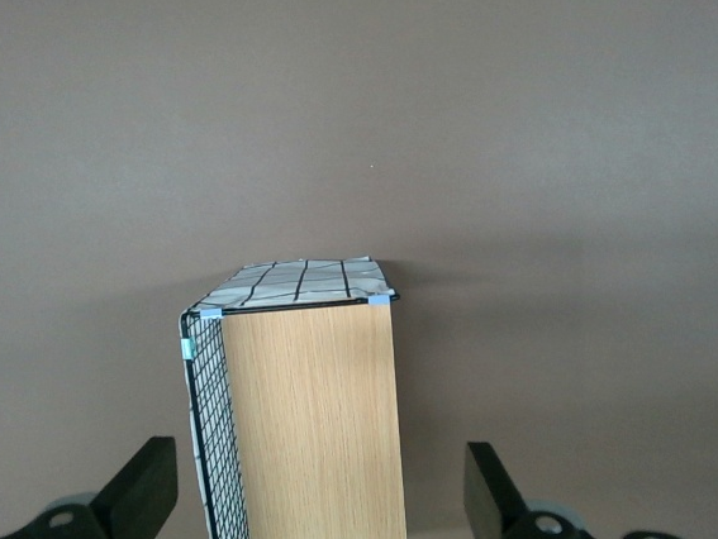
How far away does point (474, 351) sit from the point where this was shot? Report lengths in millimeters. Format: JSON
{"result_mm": 569}
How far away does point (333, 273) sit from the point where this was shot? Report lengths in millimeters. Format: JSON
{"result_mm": 475}
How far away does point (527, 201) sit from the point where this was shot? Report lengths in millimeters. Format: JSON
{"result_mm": 550}
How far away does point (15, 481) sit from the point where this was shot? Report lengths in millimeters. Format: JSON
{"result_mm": 564}
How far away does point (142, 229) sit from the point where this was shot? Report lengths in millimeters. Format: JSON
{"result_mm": 537}
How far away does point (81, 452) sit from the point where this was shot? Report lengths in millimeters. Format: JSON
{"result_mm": 562}
